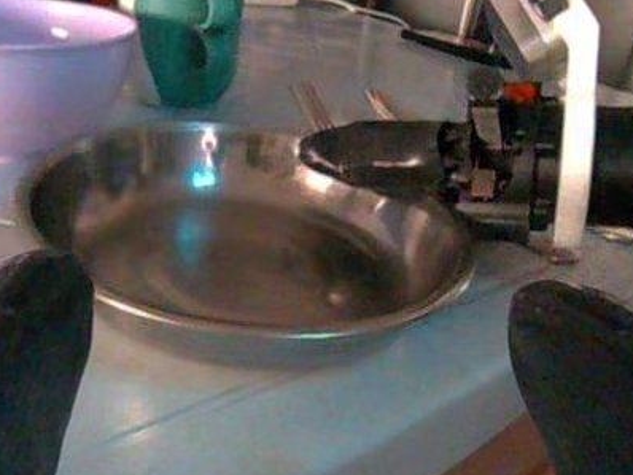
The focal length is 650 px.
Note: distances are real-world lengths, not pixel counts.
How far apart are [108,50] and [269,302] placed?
139 millimetres

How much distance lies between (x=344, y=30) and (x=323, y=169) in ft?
1.831

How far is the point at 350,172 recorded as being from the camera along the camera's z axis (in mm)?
270

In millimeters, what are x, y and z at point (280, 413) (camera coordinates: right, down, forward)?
(-10, 51, 185)

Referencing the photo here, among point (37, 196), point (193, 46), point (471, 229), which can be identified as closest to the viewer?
point (37, 196)

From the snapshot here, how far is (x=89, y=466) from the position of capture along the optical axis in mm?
155

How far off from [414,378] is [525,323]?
0.116m

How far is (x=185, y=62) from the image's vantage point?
1.268 ft

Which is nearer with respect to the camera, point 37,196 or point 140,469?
point 140,469

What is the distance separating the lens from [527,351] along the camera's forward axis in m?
0.099

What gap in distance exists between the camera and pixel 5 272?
8.3cm

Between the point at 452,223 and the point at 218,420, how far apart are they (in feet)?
0.398

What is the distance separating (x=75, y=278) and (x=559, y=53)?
20.6 cm

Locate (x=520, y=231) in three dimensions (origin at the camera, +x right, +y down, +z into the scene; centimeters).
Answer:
(7.8, -0.2, 25.6)

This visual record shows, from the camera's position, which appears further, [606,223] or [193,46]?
[193,46]

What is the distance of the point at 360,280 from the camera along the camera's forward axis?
0.256 meters

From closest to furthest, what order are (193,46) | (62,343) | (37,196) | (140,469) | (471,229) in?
(62,343) → (140,469) → (37,196) → (471,229) → (193,46)

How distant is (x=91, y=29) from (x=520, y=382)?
33.0 cm

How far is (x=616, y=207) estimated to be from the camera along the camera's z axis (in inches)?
9.77

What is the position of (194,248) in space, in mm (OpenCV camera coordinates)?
(-50, 5, 261)

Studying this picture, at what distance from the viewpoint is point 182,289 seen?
0.772 ft

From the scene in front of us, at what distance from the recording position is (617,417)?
0.077 metres

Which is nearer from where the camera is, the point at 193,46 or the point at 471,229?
the point at 471,229
